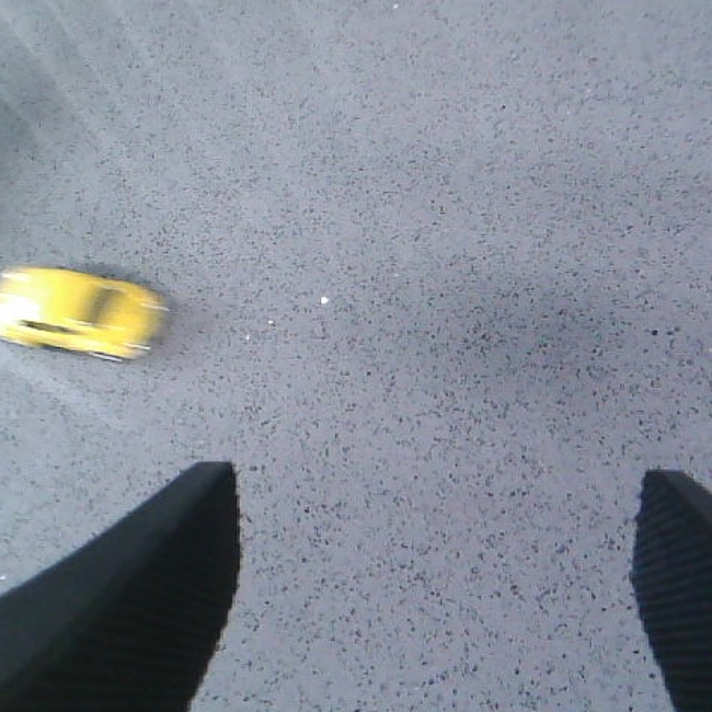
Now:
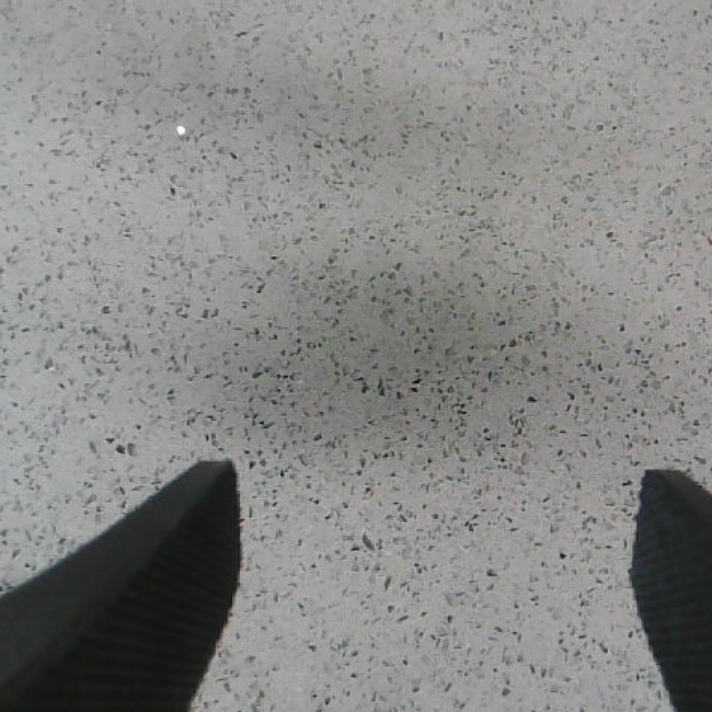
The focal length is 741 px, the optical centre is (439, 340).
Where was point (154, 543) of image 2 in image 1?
on the gripper
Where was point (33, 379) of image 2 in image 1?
hidden
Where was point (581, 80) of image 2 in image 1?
[500, 455]
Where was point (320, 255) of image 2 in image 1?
[299, 603]
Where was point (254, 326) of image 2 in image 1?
[248, 660]
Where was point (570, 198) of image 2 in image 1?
[485, 556]
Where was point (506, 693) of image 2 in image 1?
out of view
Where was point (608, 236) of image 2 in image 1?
[511, 590]
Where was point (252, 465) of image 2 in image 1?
out of view
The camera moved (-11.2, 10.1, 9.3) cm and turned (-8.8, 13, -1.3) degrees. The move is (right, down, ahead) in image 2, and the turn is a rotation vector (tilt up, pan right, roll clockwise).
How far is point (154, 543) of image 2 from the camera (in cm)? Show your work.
Same point in image 1: it moves with the camera, so can't triangulate
Depth ~ 8.6 cm
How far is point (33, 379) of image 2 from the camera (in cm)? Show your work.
Same point in image 1: hidden, so can't triangulate
Depth ~ 24.7 cm
